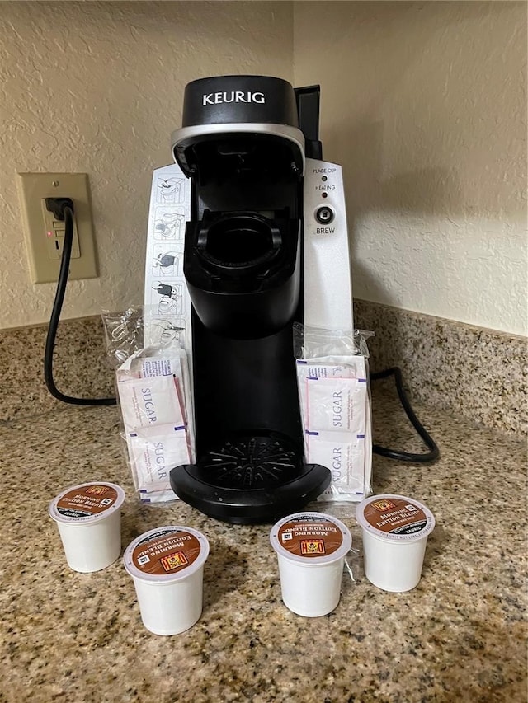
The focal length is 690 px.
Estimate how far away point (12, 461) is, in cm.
55.6
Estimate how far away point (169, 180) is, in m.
0.510
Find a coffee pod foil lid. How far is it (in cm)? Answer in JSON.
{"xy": [166, 554], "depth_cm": 39.3}
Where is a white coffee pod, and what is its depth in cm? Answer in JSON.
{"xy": [168, 577], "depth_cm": 37.4}
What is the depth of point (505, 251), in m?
0.555
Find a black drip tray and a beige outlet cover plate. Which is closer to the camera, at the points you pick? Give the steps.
Black drip tray: pixel (250, 480), depth ~ 46.9 cm
Beige outlet cover plate: pixel (52, 231), depth ~ 61.3 cm
Comparison: 46.9 < 61.3
Closer: black drip tray
